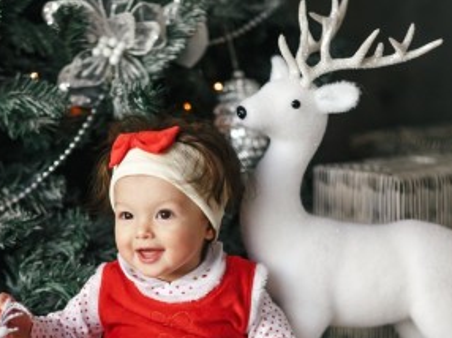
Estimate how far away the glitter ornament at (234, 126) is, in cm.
184.3
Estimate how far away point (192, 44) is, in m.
1.838
